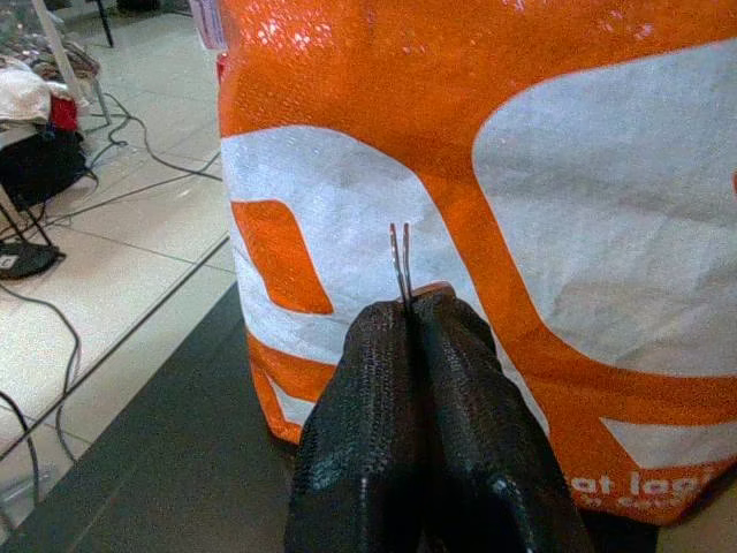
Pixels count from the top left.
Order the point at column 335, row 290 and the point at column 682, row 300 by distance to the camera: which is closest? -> In the depth comparison of the point at column 335, row 290 and the point at column 682, row 300, the closer one is the point at column 682, row 300.
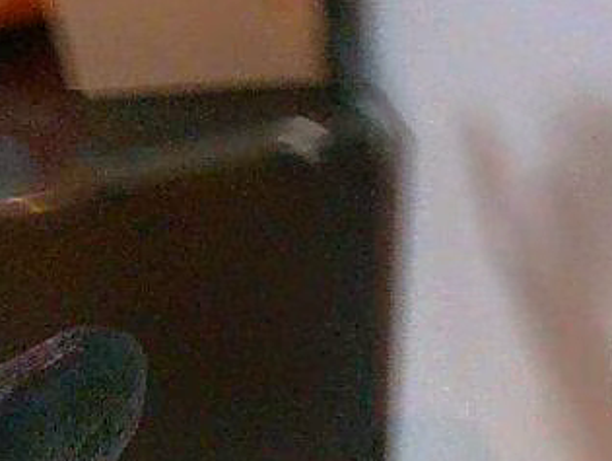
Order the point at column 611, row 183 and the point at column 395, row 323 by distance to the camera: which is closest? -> In the depth comparison of the point at column 611, row 183 and the point at column 395, row 323, the closer one is the point at column 611, row 183.
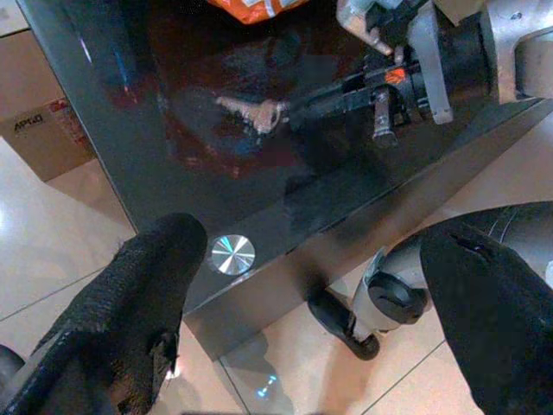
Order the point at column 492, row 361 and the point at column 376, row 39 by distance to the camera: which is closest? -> In the depth comparison of the point at column 492, row 361 and the point at column 376, row 39, the closer one is the point at column 492, row 361.
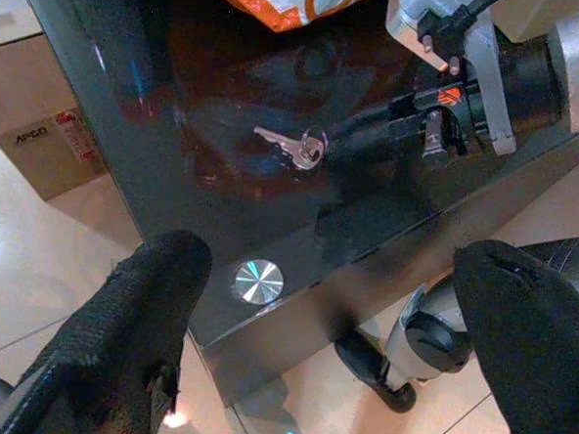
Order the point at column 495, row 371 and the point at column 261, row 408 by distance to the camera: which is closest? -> In the depth comparison of the point at column 495, row 371 and the point at column 261, row 408, the closer one is the point at column 495, row 371.
